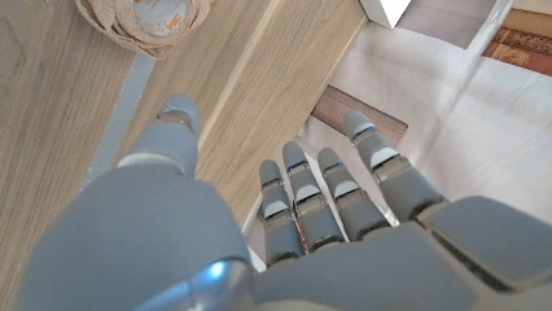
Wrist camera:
<question>What is the distance between the camera and point (87,93) in metres? Tell me briefly.</question>
<answer>Estimated at 0.253 metres.</answer>
<question>When you look at this picture and think about how far things are from the camera, which would you say is nearer, point (337,110) or point (160,69)? Answer in a sentence.</question>
<answer>The nearer one is point (160,69).</answer>
<question>What's the front-to-back distance from point (17,157) to point (419,127), relative to the camera in metres? Tell me briefly.</question>
<answer>Roughly 0.131 metres.</answer>
